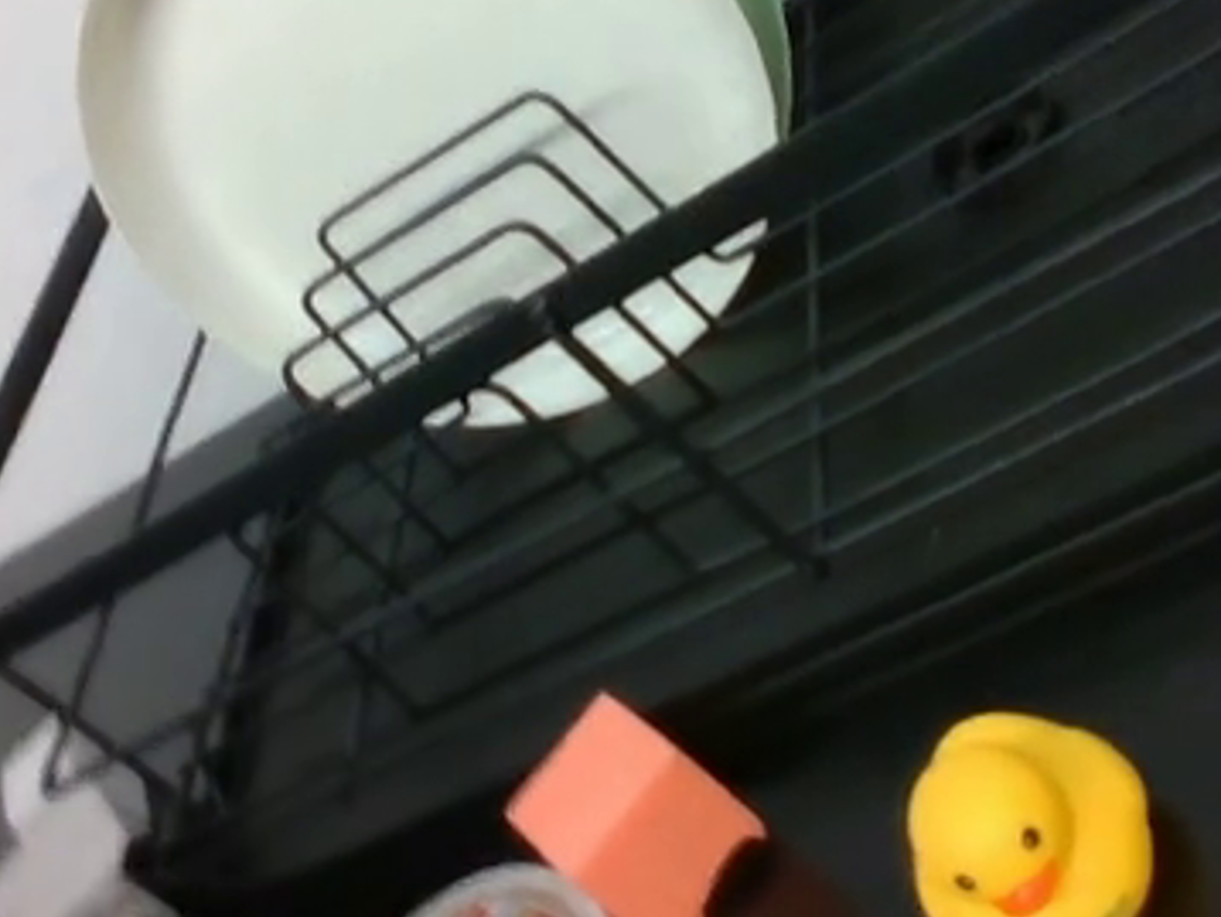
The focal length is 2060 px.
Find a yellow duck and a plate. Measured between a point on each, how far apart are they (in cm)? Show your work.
Yellow duck: pixel (1028, 813), depth ≈ 39.0 cm
Plate: pixel (428, 28), depth ≈ 56.7 cm
Gap in the image plane ≈ 22.3 cm
Depth gap = 56.7 - 39.0 = 17.7 cm
Straight-line distance = √(gap in the image plane² + depth gap²) = √(22.3² + 17.7²) = 28.5 cm
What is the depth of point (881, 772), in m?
0.459
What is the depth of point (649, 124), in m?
0.574
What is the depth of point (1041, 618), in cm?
46.1
